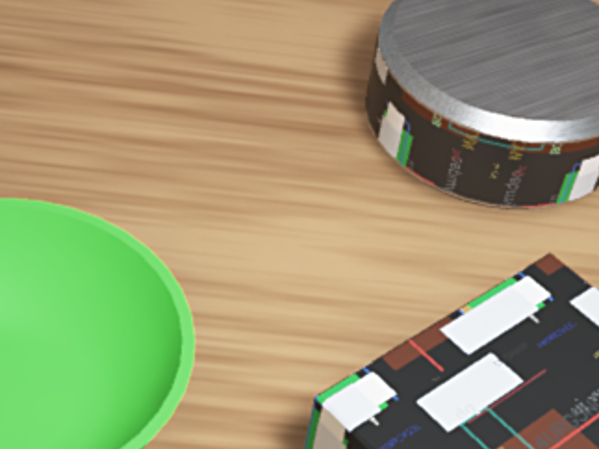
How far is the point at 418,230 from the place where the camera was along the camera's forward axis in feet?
1.307

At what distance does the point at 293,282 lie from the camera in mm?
377

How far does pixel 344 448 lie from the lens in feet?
1.014

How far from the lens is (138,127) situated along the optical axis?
0.417m
